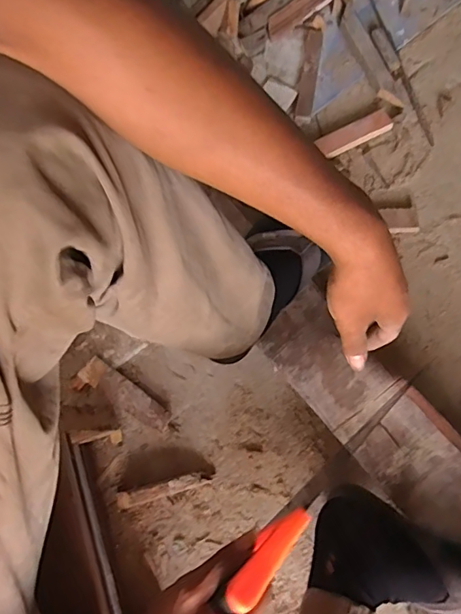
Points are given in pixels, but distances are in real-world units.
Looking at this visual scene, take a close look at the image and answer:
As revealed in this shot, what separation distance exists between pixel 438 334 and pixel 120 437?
1.672 feet

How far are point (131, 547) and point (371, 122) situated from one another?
765 mm

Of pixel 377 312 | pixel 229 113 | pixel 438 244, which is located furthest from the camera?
pixel 438 244

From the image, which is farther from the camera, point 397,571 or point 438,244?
point 438,244

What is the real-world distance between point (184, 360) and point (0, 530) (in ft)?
1.405

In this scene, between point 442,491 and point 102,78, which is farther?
point 442,491

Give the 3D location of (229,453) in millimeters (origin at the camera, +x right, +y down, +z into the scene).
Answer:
(-1, 218, 711)

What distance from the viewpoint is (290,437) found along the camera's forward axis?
0.708m

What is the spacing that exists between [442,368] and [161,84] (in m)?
0.641

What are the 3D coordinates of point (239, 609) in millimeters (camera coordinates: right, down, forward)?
(7, 218, 344)

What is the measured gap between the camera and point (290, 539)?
15.41 inches

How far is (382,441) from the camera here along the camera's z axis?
61.0 centimetres

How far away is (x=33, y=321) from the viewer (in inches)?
10.47

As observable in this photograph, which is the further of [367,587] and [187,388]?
[187,388]

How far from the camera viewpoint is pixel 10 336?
10.15 inches

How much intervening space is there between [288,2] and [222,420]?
73.2cm

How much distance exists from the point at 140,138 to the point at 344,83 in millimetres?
707

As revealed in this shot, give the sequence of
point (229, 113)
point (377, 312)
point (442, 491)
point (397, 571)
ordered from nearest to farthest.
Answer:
point (229, 113) < point (377, 312) < point (397, 571) < point (442, 491)

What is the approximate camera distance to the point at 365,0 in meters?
0.850

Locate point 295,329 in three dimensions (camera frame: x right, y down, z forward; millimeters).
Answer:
(90, 31, 649)

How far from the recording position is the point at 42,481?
0.365m

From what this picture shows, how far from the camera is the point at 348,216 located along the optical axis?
0.297 meters

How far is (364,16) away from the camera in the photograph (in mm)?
846
